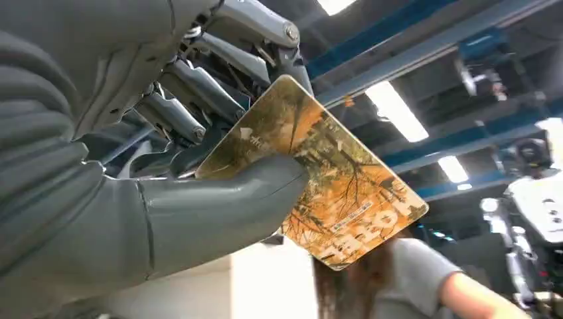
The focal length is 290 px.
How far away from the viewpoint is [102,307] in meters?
0.927

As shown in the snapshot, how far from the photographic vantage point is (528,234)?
136.6 cm

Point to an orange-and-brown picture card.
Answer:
[332, 193]

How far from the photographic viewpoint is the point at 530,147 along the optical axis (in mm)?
1533

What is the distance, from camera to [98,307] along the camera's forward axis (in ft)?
3.007

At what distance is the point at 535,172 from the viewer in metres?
1.451

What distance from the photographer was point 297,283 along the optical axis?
527 mm

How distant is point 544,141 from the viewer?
4.913ft
